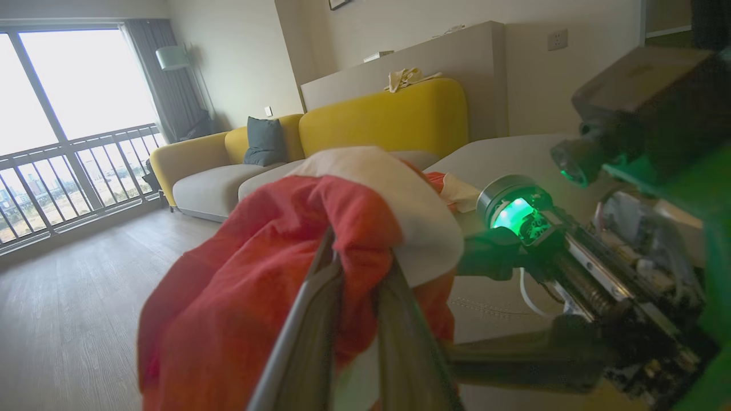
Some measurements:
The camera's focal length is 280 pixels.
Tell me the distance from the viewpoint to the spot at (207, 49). approximately 281.3 centimetres
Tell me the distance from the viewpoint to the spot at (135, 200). approximately 292.7 centimetres
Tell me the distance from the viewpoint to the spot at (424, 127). approximately 132.7 centimetres
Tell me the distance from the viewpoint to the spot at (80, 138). approximately 265.2 centimetres
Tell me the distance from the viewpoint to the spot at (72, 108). approximately 260.1 centimetres
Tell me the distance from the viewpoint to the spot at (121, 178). approximately 292.3 centimetres
